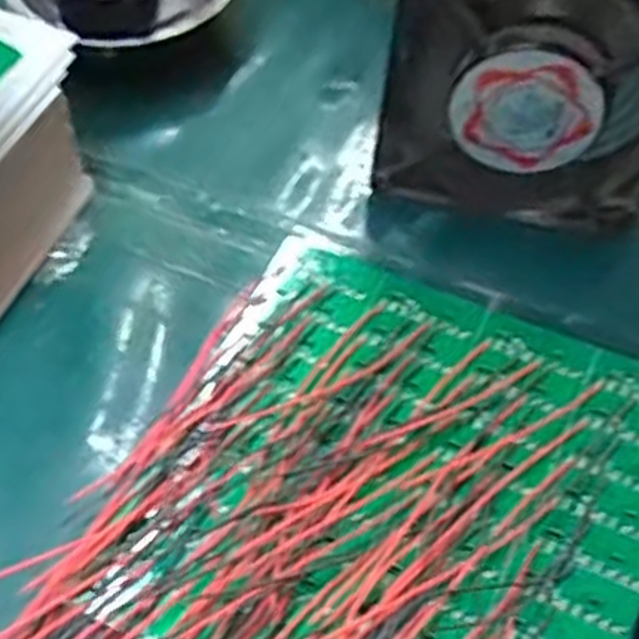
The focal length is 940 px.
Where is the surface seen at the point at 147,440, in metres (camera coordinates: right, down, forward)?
(-0.069, 0.048, 0.371)

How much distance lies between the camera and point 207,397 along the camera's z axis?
39.2 cm

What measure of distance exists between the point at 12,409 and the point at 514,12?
10.14 inches

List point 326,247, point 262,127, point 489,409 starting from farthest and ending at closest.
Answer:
point 262,127
point 326,247
point 489,409

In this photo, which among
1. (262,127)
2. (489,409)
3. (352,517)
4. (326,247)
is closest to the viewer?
(352,517)

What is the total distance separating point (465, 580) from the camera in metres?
0.347

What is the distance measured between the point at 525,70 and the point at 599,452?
0.155m

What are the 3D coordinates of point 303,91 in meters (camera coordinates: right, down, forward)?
(-0.010, -0.118, 0.520)

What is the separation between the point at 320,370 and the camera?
0.406 m

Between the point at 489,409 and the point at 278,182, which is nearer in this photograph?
the point at 489,409

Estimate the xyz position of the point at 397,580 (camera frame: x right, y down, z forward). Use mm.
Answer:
(29, 97, 348)

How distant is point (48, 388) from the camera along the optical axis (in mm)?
397

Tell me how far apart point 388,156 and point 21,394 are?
0.204 m

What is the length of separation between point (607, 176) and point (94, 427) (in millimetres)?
253

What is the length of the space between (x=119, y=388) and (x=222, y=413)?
0.050 meters

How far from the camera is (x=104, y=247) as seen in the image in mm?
441

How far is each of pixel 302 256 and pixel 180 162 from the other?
0.086 meters

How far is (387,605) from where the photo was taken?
0.339m

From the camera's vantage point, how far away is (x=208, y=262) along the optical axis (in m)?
0.447

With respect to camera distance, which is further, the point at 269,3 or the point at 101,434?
the point at 269,3

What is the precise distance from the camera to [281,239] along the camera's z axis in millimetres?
452

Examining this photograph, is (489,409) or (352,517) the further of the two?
(489,409)

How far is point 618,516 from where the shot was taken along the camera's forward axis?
1.226ft
